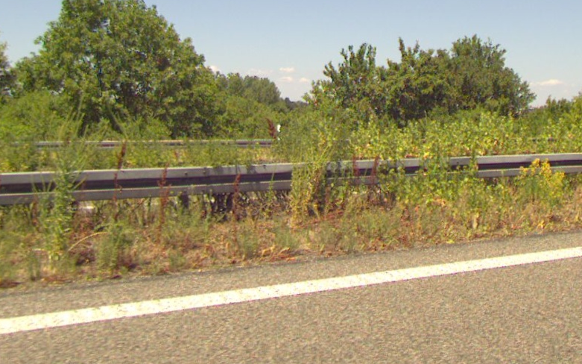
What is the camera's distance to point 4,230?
655cm

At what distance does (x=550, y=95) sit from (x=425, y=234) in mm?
48119

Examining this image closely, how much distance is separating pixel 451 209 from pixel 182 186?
3.44 meters

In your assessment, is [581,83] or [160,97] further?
[581,83]

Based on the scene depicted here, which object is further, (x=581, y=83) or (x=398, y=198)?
(x=581, y=83)

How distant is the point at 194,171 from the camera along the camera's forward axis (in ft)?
27.0

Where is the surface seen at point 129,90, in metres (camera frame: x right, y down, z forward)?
(-8.05, -4.37, 36.49)

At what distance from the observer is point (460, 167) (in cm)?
1014

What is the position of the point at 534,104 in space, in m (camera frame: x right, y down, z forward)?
(17.54, -5.33, 52.16)

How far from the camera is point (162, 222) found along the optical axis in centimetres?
754

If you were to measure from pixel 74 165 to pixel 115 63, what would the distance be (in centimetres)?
2690

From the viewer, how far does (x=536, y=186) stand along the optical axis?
9.54 meters

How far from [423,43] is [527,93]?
29.3 ft

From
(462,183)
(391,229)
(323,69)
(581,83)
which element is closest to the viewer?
(391,229)

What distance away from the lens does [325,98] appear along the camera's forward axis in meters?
39.1

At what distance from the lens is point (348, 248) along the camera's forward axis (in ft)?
24.3

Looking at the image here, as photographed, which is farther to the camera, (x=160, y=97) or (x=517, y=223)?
(x=160, y=97)

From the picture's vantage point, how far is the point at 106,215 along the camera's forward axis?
7636mm

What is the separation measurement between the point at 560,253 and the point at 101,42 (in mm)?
28065

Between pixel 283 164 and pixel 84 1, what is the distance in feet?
90.2

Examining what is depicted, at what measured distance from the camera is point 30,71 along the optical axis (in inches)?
1328

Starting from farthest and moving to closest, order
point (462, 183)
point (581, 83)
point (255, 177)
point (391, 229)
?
point (581, 83) > point (462, 183) > point (255, 177) > point (391, 229)

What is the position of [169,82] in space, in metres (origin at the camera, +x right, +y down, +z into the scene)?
(-5.49, -4.34, 33.01)
